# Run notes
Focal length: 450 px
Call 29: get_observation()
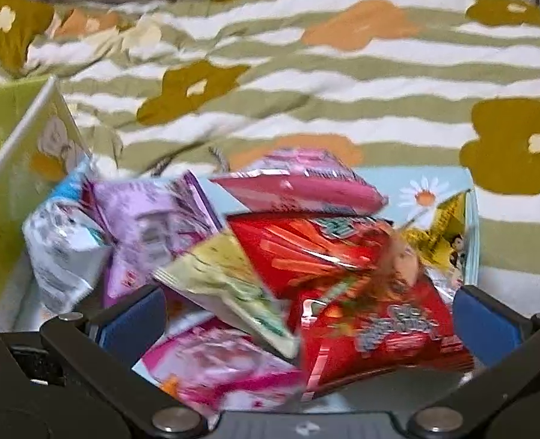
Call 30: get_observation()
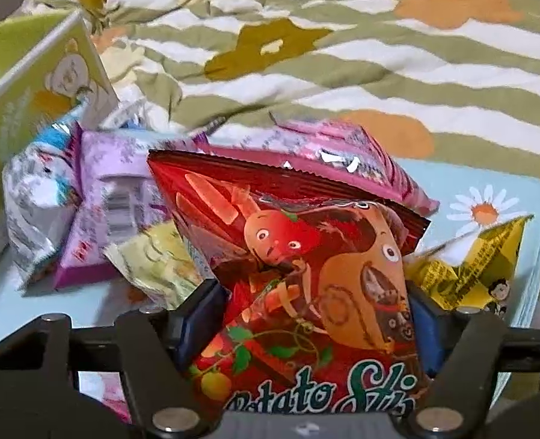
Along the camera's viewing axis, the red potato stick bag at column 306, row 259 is 117 mm out.
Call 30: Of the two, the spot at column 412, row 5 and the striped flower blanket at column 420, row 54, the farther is the spot at column 412, row 5.
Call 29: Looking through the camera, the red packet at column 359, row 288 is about 219 mm away.
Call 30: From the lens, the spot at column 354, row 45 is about 748 mm away.
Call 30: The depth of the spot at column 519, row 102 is 590 mm.
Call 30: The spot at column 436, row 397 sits 63 mm from the camera.
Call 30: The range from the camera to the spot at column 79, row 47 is 390 mm.
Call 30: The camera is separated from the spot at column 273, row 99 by 720 mm.
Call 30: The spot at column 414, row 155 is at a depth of 578 mm.
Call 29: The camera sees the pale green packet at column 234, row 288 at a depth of 280 mm.
